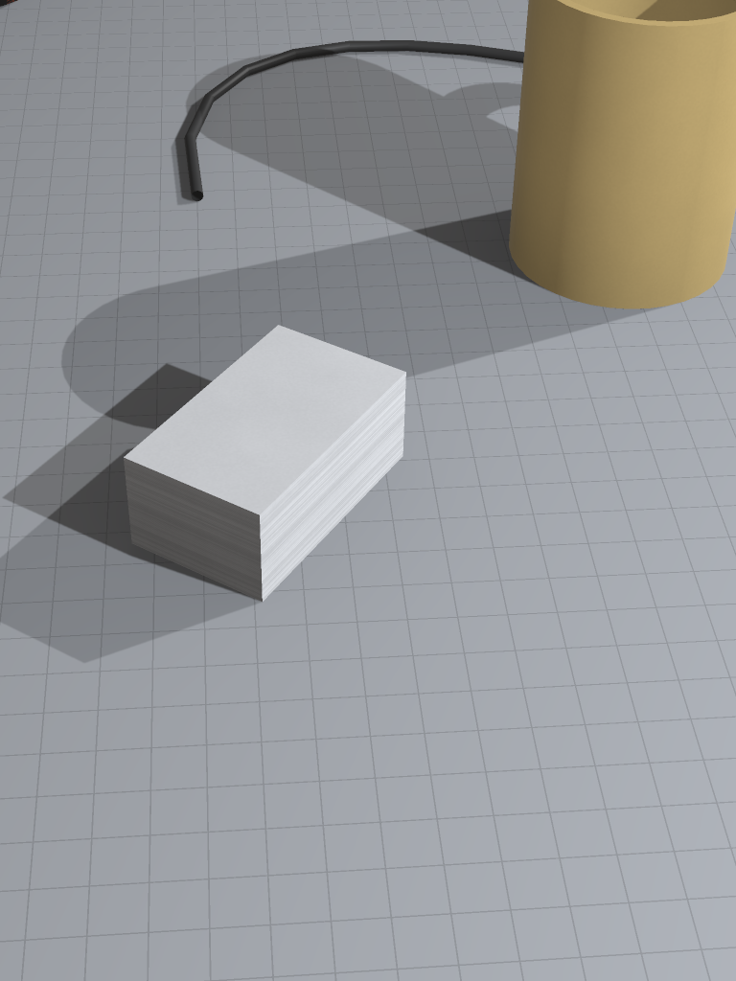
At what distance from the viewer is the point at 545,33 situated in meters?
0.47

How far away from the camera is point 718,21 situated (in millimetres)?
450

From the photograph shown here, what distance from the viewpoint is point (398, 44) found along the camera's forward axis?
63.3 cm

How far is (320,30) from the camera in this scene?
0.65 m

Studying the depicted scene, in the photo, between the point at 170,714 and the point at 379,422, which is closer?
the point at 170,714

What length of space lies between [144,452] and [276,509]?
1.43 inches

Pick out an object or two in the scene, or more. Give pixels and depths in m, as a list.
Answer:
- block (265, 460): 0.403 m

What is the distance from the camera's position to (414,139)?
1.913 ft

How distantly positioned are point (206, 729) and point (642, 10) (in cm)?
27.0

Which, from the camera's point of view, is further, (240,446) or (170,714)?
(240,446)

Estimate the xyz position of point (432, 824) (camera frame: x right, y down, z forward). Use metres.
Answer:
(0.014, 0.070, 0.355)

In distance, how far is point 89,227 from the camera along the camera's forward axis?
1.756 feet

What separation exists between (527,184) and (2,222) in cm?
16.7

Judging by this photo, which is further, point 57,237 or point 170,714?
point 57,237

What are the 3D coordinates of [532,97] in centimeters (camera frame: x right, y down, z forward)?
(4.7, -11.3, 48.5)

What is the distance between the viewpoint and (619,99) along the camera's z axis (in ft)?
1.52

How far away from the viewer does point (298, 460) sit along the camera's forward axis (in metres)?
0.40

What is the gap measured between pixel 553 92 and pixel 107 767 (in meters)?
0.23
